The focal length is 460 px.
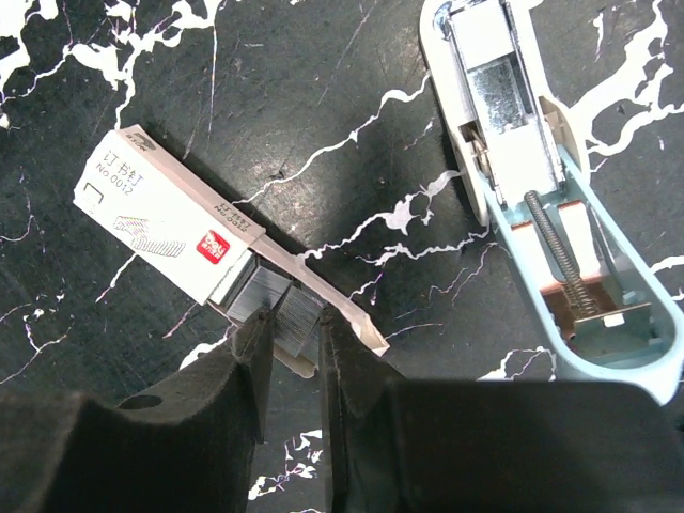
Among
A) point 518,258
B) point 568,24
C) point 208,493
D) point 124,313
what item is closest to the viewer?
point 208,493

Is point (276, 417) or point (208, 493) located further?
point (276, 417)

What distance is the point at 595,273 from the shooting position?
0.339 ft

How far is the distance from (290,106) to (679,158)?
113 millimetres

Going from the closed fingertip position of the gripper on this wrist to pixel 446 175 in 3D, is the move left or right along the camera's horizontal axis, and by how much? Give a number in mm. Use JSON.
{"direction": "right", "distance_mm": 47}

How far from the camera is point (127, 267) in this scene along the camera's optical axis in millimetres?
167

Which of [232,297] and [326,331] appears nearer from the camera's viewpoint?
[326,331]

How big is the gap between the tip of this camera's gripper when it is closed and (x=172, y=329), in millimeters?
54

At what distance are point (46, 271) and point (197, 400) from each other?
0.14 meters

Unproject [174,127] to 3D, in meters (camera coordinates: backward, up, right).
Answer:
(-0.150, 0.043, -0.055)

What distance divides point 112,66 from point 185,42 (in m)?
0.03

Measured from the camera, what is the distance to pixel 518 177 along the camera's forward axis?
12.1 cm

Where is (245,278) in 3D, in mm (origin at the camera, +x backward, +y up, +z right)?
(-146, -7, -31)

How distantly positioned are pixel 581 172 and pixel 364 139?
0.06m

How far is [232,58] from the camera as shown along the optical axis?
5.59 inches

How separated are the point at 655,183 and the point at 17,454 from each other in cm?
15.8

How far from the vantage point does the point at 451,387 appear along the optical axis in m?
0.04

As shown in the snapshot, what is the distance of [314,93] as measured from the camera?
142mm

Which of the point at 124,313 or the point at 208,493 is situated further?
the point at 124,313

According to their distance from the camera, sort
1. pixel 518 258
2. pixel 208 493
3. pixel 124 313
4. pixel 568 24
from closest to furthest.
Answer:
pixel 208 493
pixel 518 258
pixel 568 24
pixel 124 313

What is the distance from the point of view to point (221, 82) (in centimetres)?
14.4

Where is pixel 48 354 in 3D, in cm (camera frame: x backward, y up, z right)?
(-18.3, -4.0, -12.1)

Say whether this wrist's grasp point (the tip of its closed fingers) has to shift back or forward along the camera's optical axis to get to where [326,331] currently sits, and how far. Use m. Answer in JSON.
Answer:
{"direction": "back", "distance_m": 0.029}

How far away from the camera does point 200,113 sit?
14.8cm

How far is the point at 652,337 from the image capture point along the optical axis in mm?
84

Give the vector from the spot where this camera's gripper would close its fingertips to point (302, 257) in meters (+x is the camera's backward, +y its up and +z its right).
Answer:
(-0.008, 0.019, 0.002)

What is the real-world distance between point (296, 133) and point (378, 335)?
72mm
